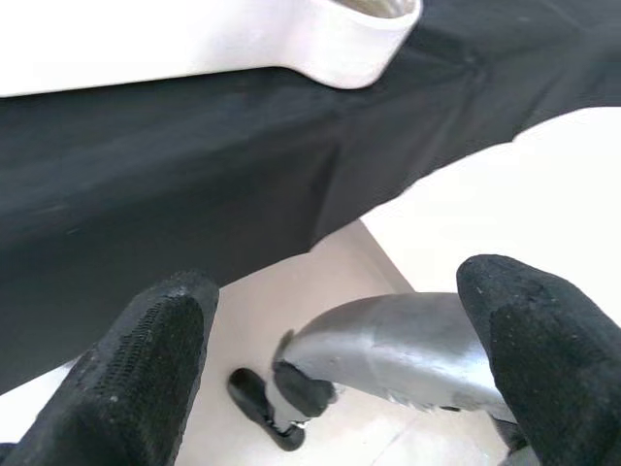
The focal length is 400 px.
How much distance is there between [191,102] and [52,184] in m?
0.07

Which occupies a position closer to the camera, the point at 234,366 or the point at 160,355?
the point at 160,355

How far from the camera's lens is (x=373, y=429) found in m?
0.88

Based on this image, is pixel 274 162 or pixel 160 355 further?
pixel 274 162

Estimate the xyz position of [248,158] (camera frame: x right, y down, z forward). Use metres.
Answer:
(-0.031, -0.036, 0.193)

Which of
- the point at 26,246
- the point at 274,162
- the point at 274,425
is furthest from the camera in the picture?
the point at 274,425

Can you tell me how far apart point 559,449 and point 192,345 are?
7.1 cm

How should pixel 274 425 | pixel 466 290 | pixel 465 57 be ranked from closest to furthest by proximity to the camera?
pixel 466 290, pixel 465 57, pixel 274 425

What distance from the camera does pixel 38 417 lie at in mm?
61

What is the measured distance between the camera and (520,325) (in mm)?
74

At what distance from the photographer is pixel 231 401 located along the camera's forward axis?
2.535ft

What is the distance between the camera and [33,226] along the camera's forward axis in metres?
0.14

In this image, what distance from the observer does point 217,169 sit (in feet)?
0.60

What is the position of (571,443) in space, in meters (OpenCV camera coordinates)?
(0.042, 0.034, 0.063)

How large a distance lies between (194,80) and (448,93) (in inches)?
7.21

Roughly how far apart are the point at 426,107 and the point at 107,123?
20.3 cm

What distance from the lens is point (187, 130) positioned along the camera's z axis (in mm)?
177

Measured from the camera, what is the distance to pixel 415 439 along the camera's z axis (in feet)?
2.96

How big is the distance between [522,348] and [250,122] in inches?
6.18

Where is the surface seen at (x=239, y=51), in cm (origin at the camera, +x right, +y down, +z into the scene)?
(-3.5, -8.7, 19.0)

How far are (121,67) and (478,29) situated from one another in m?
0.27

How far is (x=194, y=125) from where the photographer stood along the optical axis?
180mm

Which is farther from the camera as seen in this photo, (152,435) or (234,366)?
(234,366)
